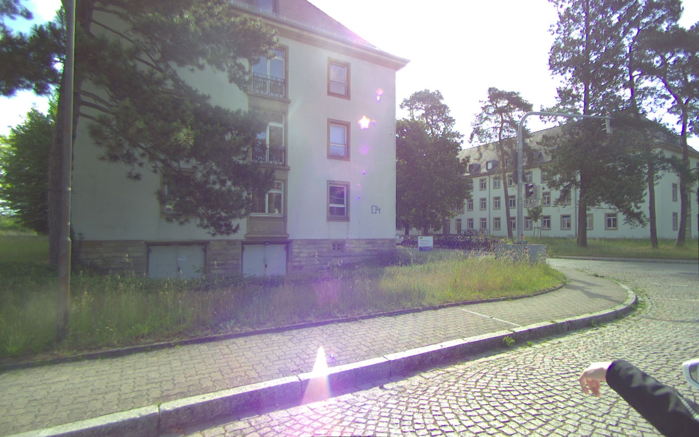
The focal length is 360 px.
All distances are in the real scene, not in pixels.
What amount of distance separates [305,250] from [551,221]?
48.0m

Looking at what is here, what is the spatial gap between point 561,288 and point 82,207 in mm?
17524

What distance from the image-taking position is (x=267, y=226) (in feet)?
61.4

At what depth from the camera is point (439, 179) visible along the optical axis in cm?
3321

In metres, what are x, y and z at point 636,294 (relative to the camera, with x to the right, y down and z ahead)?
(7.57, 1.88, 9.54)

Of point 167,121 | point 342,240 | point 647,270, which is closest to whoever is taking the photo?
point 167,121

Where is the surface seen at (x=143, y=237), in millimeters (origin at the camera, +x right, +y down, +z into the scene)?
(-9222, 690, 15810)

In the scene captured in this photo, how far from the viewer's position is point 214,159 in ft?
34.6

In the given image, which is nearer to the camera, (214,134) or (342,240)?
(214,134)

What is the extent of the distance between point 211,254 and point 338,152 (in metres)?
8.94

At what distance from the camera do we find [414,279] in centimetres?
779

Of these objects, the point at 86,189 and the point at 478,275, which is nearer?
the point at 478,275

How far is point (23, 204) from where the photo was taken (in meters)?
38.1

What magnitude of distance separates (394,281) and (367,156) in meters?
14.1

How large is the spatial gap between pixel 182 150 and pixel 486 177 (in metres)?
63.9

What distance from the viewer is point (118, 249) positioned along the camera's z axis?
15.4m

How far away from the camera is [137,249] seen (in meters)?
15.7

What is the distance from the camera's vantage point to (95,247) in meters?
14.9

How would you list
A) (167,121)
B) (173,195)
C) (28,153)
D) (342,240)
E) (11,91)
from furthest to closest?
(28,153) > (342,240) > (173,195) > (167,121) > (11,91)

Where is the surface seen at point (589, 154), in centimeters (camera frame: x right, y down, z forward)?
(1662, -444, 2506)

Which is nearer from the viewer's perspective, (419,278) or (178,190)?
(419,278)

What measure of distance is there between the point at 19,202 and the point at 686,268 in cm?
5314

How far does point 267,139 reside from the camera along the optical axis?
19.0m
